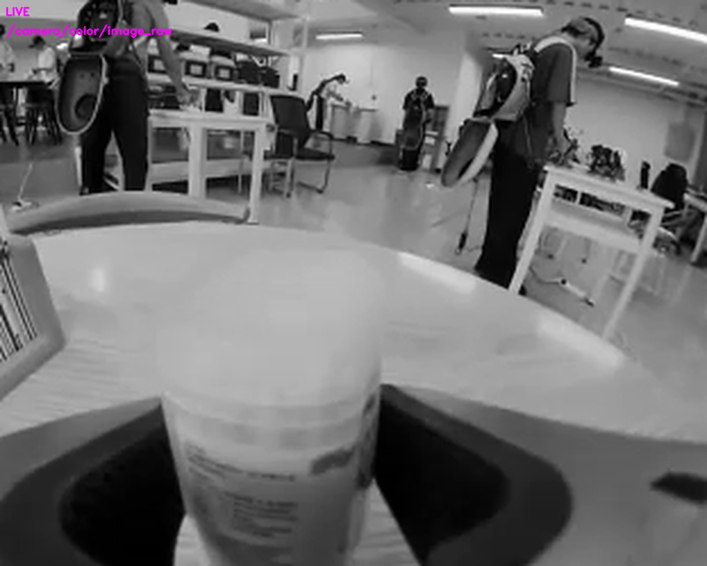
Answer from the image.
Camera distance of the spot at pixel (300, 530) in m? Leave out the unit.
0.08
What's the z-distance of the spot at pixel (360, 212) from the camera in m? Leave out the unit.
3.13
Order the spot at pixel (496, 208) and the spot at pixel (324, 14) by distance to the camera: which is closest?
spot at pixel (496, 208)
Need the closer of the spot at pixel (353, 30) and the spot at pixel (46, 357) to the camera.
spot at pixel (46, 357)
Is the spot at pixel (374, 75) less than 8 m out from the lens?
Yes
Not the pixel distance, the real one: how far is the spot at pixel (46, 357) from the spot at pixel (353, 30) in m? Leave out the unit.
6.13
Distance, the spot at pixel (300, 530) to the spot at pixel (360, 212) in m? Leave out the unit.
3.14
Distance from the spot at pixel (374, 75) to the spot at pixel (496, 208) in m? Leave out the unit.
4.11
